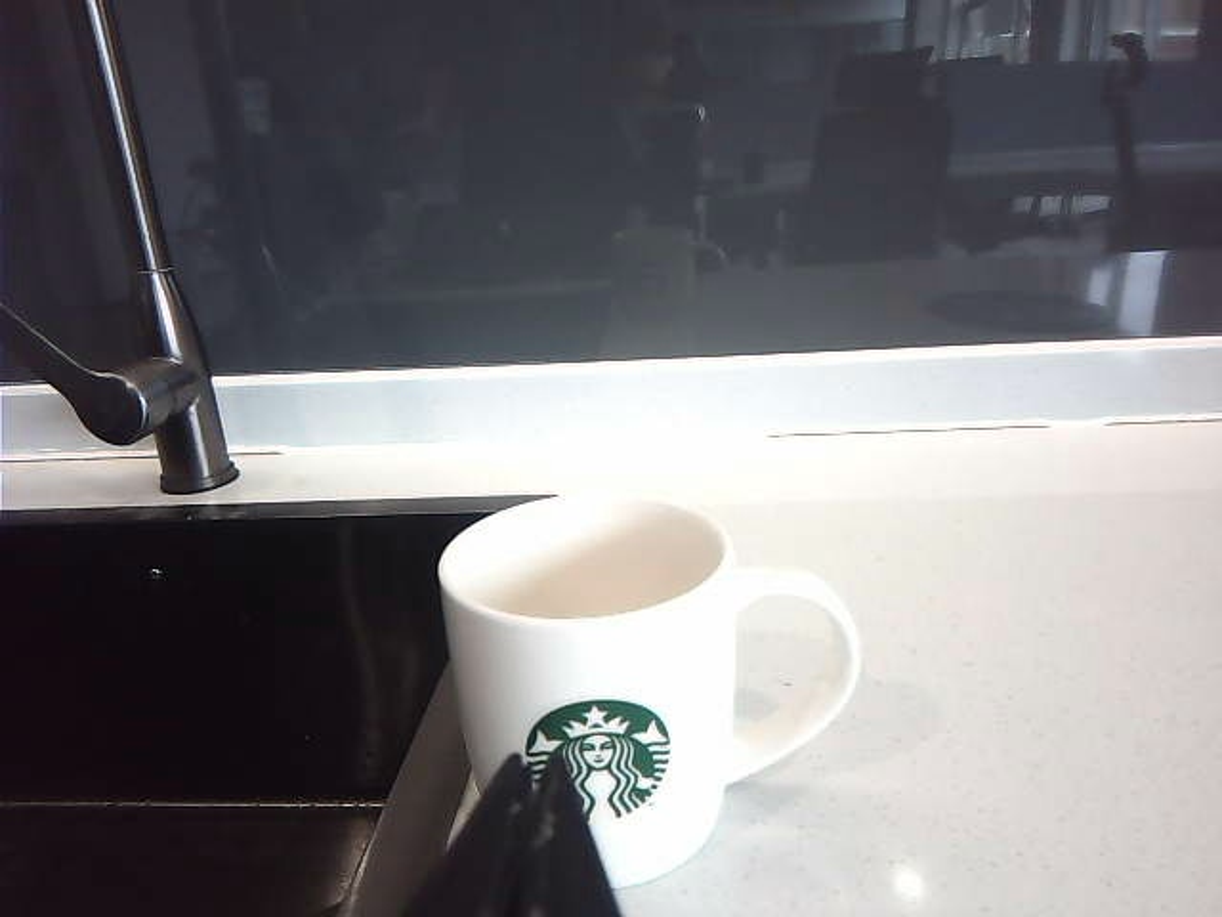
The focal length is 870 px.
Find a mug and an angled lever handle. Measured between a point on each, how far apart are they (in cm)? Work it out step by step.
Mug: at (562, 564), depth ≈ 28.7 cm
Angled lever handle: at (128, 402), depth ≈ 49.9 cm
Difference across the image ≈ 27.0 cm
Depth difference = 49.9 − 28.7 = 21.2 cm
Distance = √(difference across the image² + depth difference²) = √(27.0² + 21.2²) = 34.3 cm
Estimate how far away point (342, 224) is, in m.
0.60
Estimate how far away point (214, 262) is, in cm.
61.3
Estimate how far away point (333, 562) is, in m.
0.52
